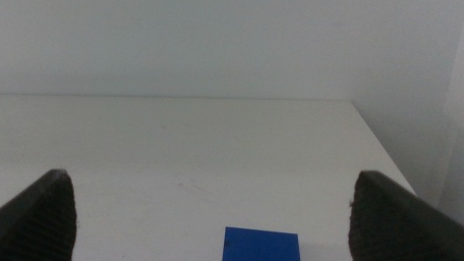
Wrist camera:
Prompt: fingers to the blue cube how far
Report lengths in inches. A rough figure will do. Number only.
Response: 9

